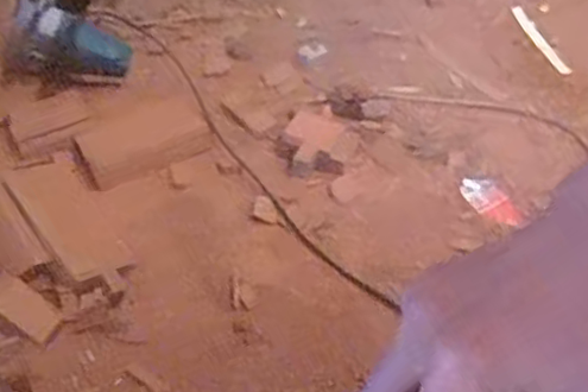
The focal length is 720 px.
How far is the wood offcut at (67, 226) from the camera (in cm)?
119.0
